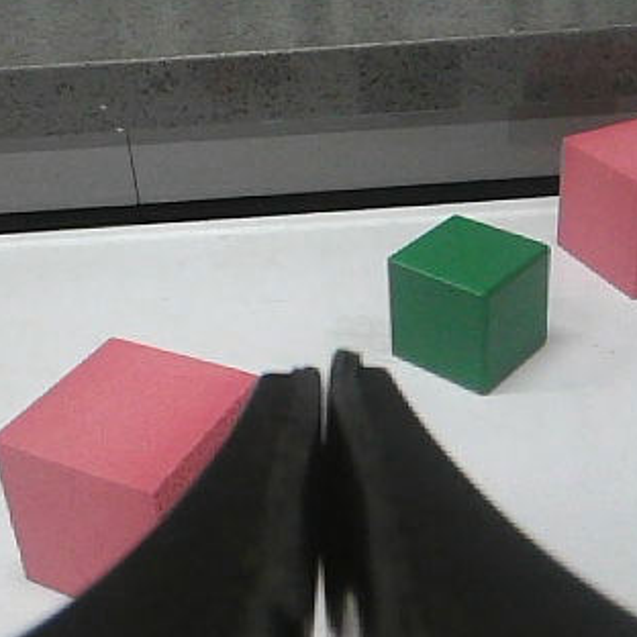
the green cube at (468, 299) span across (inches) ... 2.5
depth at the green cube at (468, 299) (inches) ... 15.0
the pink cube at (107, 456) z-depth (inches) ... 11.6
